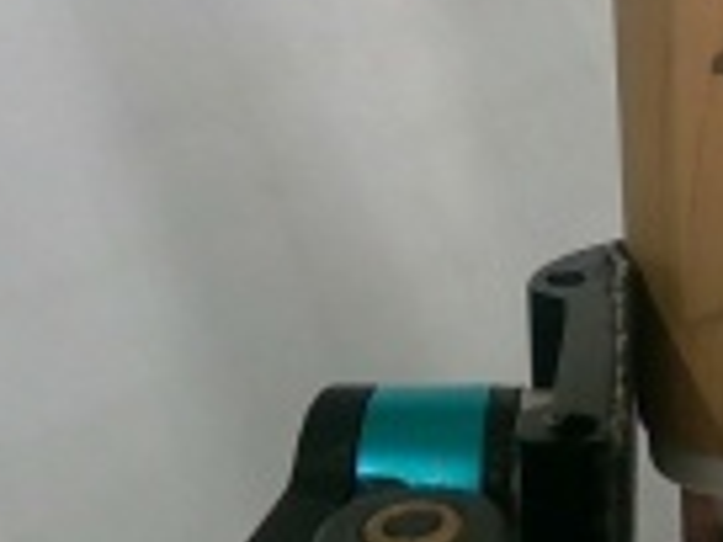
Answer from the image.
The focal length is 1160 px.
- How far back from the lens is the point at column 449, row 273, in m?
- 0.159 meters
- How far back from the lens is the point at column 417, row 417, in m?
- 0.083 meters
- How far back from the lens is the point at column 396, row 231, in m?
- 0.163 meters
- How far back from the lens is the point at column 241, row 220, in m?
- 0.170 meters
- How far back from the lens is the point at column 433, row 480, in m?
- 0.080 meters
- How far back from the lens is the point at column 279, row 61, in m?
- 0.175 meters
